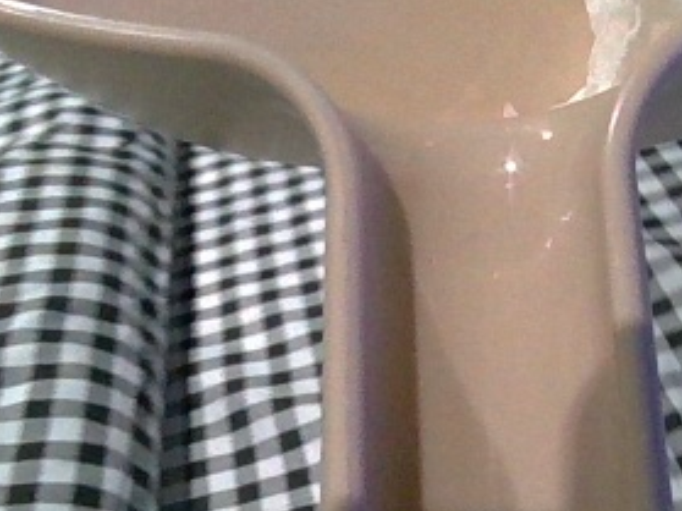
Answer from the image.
- depth of the spot at column 270, row 497
Use inches. Format: JSON
- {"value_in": 15.1}
- In this picture, how far from the camera is the spot at column 74, row 497? Use inches. Format: JSON
- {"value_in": 12.9}
- How far is the spot at column 15, row 20 from where the picture was taken? Use inches. Format: JSON
- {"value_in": 4.1}
